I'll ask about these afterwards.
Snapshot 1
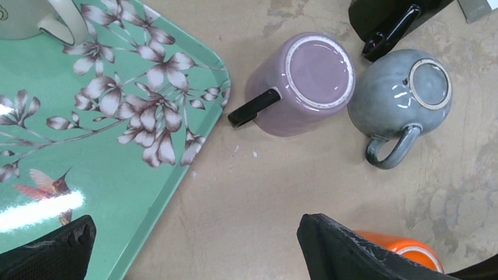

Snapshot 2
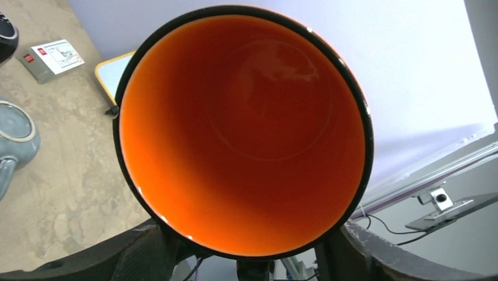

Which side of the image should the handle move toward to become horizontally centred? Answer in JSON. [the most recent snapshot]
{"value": "right"}
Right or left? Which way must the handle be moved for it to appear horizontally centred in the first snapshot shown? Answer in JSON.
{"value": "right"}
